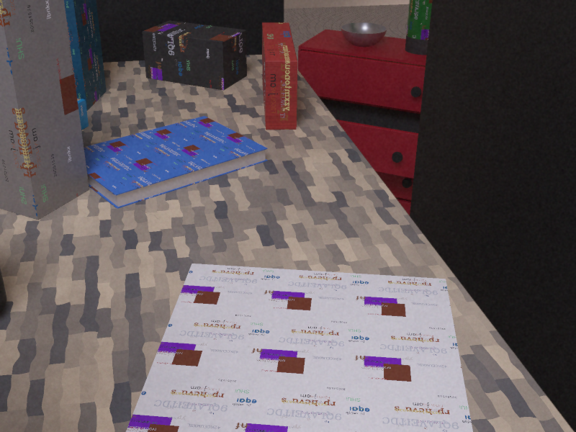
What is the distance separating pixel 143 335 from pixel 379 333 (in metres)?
0.17

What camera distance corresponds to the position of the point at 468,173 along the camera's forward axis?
1110 mm

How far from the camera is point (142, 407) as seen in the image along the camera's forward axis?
0.45 meters

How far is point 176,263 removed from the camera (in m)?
0.60

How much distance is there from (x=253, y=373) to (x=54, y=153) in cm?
31.0

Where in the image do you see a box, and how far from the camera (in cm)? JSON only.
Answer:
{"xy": [279, 76], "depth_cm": 83.5}

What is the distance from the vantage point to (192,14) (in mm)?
1162

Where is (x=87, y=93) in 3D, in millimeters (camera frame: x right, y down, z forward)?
(-254, -156, 911)

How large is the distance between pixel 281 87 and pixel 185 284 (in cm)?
34.5

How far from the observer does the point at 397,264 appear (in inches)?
23.82

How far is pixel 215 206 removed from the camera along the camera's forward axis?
69.3 centimetres

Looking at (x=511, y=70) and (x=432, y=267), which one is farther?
(x=511, y=70)

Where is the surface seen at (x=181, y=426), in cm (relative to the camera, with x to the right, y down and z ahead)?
(-6.5, 12.9, 44.0)

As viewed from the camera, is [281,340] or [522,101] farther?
[522,101]

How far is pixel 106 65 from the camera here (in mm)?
1090

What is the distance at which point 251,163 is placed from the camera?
2.547 feet

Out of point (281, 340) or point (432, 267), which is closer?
point (281, 340)

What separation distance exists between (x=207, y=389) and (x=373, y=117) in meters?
1.62

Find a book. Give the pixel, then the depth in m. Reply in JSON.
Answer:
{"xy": [167, 160], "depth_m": 0.749}
